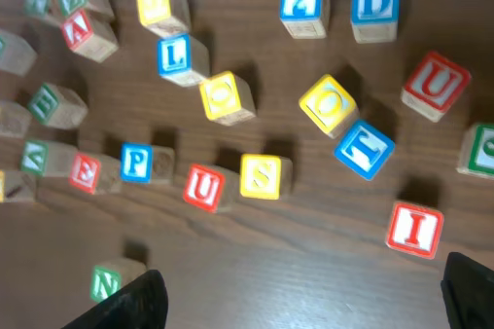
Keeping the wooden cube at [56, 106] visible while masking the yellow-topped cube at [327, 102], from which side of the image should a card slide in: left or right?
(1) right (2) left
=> 1
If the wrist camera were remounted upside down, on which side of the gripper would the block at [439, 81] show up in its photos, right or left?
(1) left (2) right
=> 1
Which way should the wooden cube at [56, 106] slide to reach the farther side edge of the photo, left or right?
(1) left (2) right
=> 2
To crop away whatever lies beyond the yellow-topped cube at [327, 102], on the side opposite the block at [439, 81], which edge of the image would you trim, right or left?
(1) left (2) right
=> 1
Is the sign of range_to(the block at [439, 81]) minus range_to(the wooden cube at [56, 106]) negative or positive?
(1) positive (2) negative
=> 2
